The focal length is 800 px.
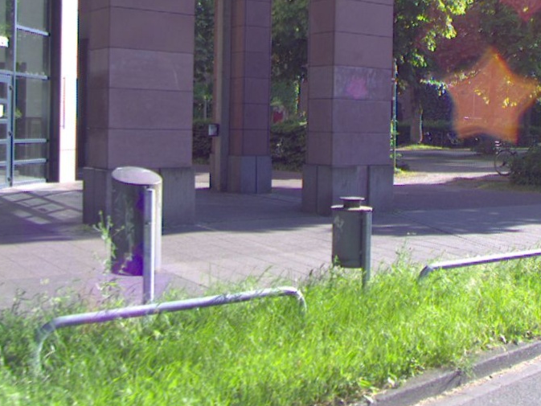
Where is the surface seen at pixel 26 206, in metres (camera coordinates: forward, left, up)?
(11.98, 3.70, -0.04)

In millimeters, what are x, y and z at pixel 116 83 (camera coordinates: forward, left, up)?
(10043, 1970, 1467)

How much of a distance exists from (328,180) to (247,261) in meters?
4.45

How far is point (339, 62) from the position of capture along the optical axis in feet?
40.0

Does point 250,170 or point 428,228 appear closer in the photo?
point 428,228

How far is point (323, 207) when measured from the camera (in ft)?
41.0

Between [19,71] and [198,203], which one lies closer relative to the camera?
[198,203]

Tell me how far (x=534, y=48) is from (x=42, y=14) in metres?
25.0

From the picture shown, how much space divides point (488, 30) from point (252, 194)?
70.2 feet

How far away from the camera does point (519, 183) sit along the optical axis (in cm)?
1935

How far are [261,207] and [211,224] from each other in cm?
217

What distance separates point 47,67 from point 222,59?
3857mm

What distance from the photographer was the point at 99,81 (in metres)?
10.3

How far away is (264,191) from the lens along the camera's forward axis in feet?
51.0

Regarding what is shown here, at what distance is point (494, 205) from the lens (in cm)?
1413

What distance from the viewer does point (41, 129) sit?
1709cm

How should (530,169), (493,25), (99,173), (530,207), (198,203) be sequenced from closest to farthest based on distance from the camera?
(99,173) → (198,203) → (530,207) → (530,169) → (493,25)

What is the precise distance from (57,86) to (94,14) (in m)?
6.91

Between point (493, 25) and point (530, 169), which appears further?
point (493, 25)

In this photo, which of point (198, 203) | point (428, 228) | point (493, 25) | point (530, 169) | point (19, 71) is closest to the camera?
point (428, 228)

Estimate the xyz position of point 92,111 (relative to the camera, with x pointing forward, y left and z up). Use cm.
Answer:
(1048, 237, 117)

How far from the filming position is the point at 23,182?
15915mm

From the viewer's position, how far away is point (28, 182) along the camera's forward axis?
16.0m
